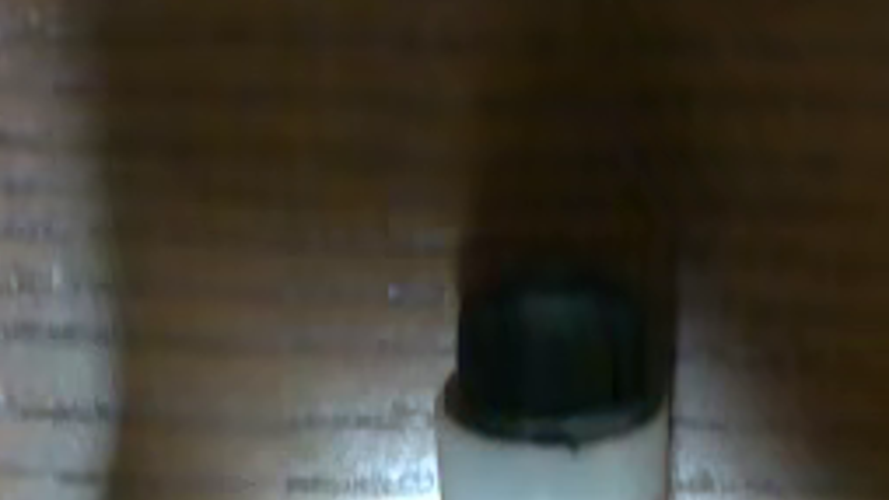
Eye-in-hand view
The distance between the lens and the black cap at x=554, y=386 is 8 cm.
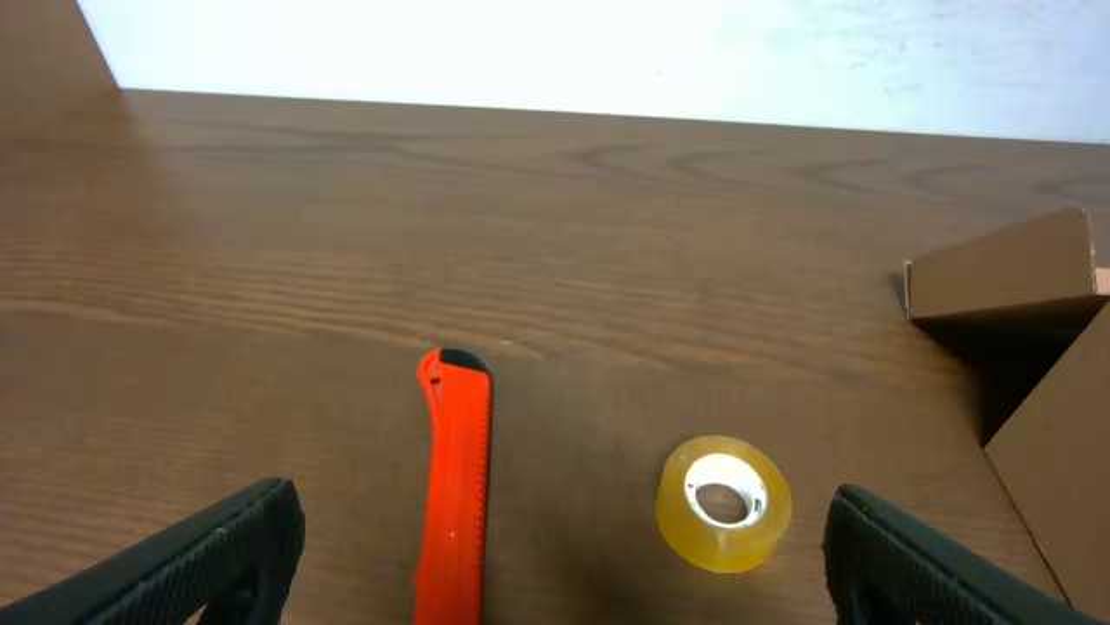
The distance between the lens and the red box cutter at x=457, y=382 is 28 cm.
